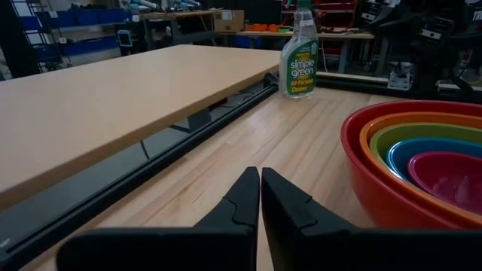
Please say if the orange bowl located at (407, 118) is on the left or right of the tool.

right

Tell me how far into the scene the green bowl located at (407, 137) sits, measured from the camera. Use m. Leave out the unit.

0.313

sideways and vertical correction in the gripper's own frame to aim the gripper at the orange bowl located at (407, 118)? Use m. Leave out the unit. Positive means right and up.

+0.206, -0.029

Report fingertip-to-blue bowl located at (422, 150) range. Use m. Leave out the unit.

0.283

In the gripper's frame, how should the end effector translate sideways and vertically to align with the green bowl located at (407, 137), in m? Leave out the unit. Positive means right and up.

+0.202, -0.051

